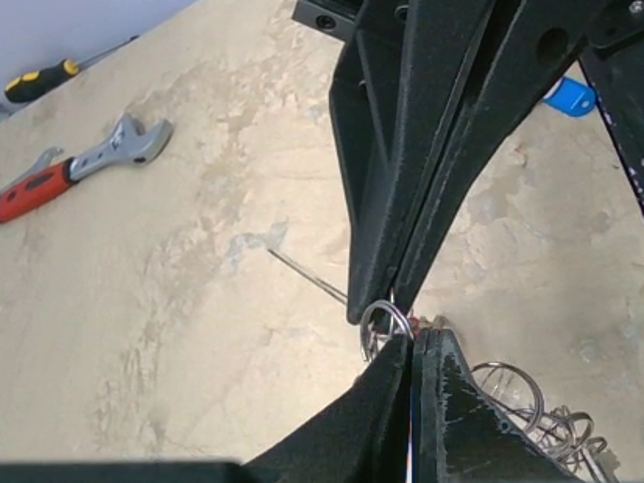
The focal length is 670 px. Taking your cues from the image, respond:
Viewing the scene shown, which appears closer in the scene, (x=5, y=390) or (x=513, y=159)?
(x=513, y=159)

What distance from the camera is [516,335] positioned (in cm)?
35.8

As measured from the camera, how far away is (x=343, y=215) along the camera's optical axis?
477mm

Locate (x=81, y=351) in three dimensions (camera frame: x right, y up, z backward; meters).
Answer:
(-0.186, -0.087, -0.582)

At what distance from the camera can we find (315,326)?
0.45 metres

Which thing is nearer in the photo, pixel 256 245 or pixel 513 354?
pixel 513 354

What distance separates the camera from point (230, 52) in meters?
0.66

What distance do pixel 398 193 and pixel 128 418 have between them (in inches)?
16.20

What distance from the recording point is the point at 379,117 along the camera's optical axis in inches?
6.77

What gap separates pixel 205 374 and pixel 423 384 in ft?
1.26

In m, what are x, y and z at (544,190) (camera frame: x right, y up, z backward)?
(0.134, 0.031, -0.388)

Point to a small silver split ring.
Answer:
(379,320)

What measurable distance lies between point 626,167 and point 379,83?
246 millimetres

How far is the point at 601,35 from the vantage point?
1.309 ft

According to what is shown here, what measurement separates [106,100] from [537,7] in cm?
67.6

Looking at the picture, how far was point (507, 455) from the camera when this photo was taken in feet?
0.27

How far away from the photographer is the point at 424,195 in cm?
15.7

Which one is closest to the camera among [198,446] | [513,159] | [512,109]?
[512,109]
